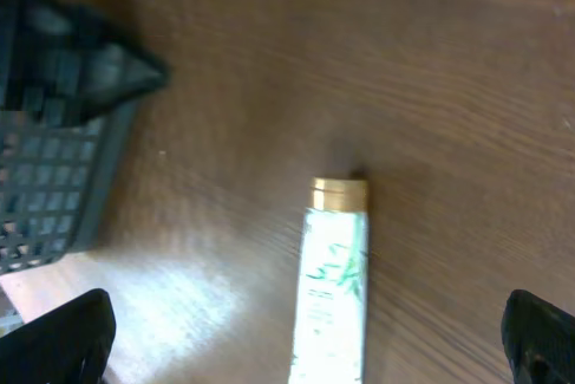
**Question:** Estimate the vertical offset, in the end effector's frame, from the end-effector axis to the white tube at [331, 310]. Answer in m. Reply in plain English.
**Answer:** It's 0.150 metres down.

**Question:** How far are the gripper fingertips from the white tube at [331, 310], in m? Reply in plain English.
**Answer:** 0.215 metres in a straight line.

